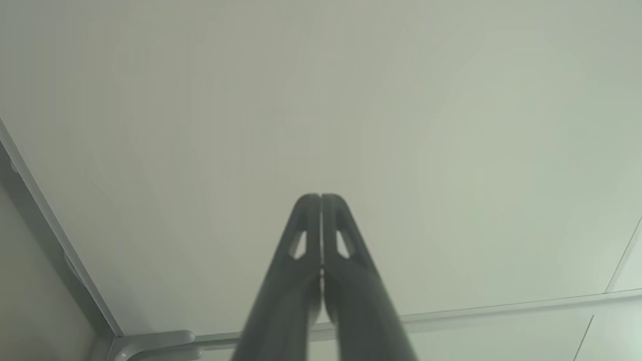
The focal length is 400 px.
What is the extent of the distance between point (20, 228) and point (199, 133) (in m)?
0.421

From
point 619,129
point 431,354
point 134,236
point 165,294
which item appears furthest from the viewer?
point 431,354

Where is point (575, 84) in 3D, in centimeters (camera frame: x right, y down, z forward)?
(41.4, -15.6, 63.3)

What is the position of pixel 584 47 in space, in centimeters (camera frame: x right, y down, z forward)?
(40.7, -20.5, 59.9)

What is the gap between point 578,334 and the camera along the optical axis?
1.004 meters

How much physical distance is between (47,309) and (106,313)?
0.425 ft

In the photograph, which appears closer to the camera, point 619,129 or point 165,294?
point 619,129

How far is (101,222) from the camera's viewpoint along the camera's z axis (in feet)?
2.479

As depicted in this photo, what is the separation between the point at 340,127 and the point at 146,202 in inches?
15.03

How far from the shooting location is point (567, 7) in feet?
1.861

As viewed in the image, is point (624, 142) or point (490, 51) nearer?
point (490, 51)

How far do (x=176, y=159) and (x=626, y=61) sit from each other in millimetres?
751

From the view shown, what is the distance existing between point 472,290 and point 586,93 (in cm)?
48.0

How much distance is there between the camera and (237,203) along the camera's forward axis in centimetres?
74.9

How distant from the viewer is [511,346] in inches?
40.08

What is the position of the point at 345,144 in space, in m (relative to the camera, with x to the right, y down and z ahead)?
(0.044, -0.062, 0.689)

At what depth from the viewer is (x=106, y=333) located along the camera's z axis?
98.6 cm

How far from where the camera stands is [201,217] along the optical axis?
0.762 metres

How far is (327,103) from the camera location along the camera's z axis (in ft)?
2.112

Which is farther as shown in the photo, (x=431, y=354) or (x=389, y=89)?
(x=431, y=354)

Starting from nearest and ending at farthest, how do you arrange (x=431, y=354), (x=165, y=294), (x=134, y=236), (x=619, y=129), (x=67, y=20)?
(x=67, y=20) < (x=619, y=129) < (x=134, y=236) < (x=165, y=294) < (x=431, y=354)

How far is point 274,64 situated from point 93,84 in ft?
0.909

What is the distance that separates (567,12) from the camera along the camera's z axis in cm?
57.1
